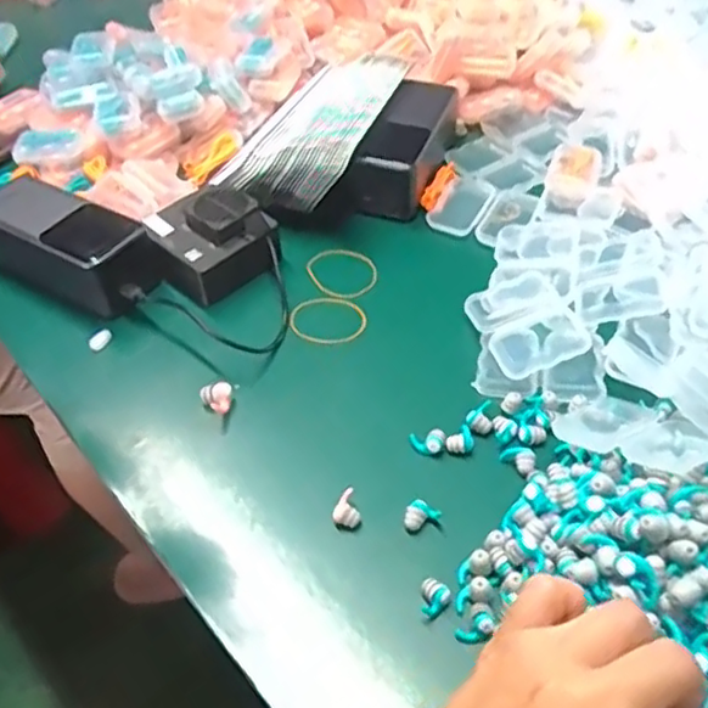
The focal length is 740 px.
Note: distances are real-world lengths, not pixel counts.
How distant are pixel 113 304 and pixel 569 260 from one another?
30.7 cm

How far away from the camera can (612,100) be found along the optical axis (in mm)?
627

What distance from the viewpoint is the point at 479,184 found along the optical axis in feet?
1.887

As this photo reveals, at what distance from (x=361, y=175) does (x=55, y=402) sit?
266mm

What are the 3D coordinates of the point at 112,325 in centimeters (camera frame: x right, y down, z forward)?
(-16.1, -1.9, 49.3)

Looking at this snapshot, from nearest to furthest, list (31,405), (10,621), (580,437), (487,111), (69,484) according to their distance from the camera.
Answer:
(580,437)
(487,111)
(31,405)
(69,484)
(10,621)

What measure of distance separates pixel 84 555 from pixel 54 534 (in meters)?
0.056

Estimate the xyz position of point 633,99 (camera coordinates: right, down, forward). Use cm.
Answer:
(23.9, -21.8, 63.2)

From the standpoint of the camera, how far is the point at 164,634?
1.156 metres

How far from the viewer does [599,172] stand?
22.01 inches

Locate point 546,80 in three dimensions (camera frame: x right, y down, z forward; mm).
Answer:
(170, -240, 649)

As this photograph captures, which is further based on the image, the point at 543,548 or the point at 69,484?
the point at 69,484

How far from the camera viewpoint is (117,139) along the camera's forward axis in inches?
23.08

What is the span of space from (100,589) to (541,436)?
0.933 meters

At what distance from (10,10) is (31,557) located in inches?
29.73

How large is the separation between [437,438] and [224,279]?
0.195m

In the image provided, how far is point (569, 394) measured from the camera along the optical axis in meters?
0.431

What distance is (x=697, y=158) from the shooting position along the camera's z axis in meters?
0.553

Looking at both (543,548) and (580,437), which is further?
(580,437)

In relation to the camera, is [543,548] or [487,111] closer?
[543,548]

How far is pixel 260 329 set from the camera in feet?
1.574

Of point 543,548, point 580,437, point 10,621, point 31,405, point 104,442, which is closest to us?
point 543,548

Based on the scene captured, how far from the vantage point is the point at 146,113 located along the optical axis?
0.593m
